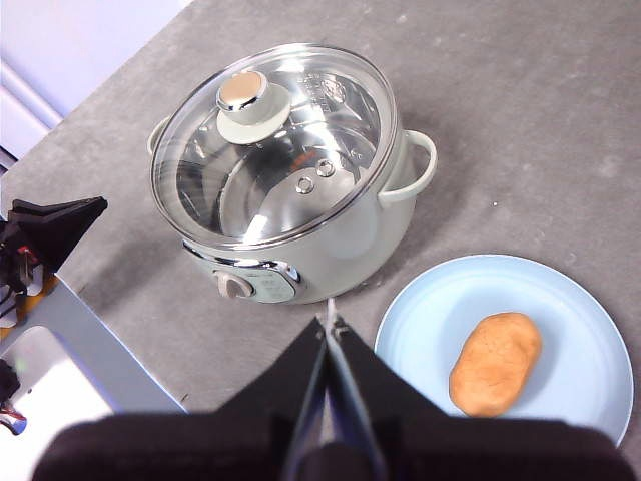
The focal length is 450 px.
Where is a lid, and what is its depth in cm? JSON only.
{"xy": [234, 159], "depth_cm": 50.0}
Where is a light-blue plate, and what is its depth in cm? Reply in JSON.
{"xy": [579, 383], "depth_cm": 36.6}
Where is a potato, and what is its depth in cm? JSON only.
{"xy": [502, 350], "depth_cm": 34.4}
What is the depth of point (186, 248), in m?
0.41
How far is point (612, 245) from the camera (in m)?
0.42
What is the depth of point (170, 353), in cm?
49.2
